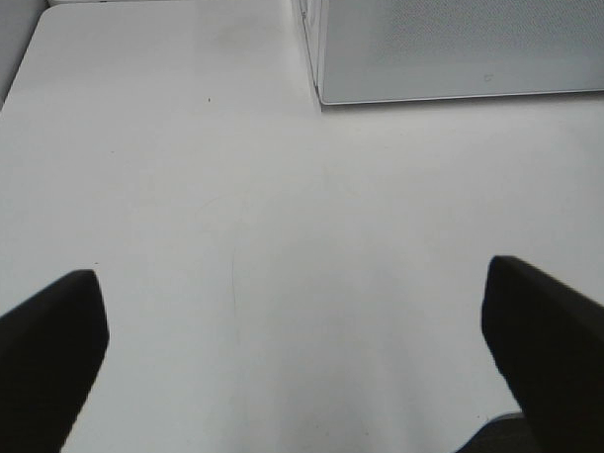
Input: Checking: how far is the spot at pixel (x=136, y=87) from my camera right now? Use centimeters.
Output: 56.1 centimeters
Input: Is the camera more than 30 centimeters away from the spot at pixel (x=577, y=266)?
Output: Yes
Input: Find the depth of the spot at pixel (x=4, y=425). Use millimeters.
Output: 82 millimeters
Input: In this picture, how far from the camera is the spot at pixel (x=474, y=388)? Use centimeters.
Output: 34.9 centimeters
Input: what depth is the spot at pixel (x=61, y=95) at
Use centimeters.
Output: 55.0 centimeters
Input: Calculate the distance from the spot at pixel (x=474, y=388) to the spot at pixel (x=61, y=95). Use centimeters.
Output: 51.3 centimeters
